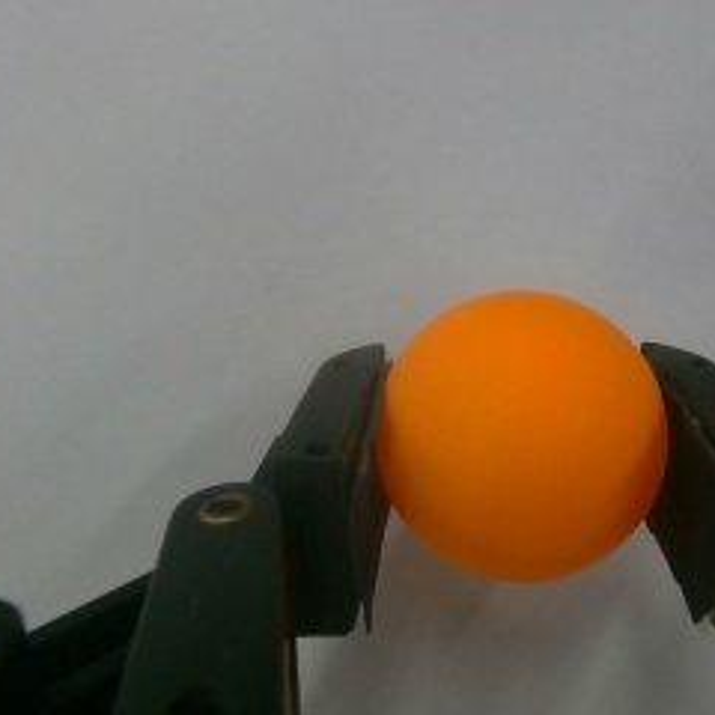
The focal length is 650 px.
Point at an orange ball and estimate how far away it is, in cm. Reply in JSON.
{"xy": [522, 439], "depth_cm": 6.4}
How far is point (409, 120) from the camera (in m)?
0.180
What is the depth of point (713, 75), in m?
0.211
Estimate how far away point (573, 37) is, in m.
0.213
